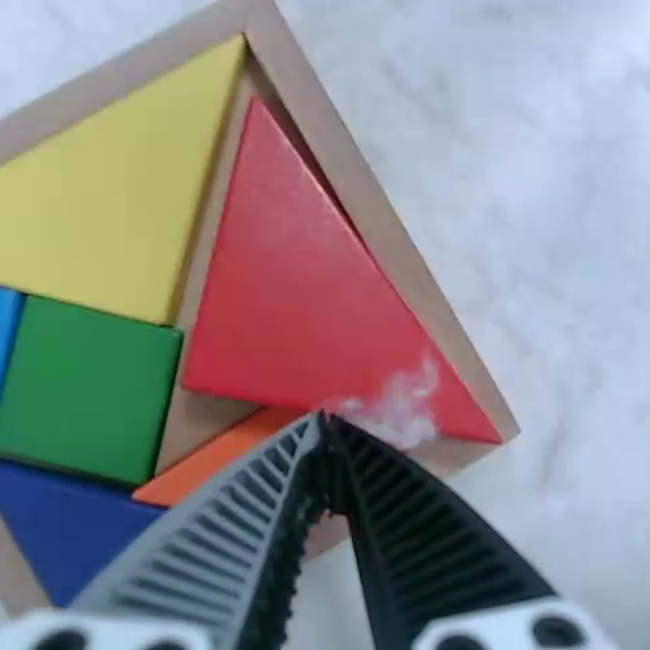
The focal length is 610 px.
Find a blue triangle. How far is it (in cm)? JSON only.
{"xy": [69, 524], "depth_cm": 14.0}
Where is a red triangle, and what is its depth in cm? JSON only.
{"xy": [304, 325], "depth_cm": 13.8}
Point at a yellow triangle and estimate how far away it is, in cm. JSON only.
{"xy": [84, 220], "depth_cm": 14.1}
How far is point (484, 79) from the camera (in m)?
0.15
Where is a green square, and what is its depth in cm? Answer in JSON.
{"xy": [90, 373], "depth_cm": 14.1}
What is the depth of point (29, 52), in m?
0.15
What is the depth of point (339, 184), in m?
0.14
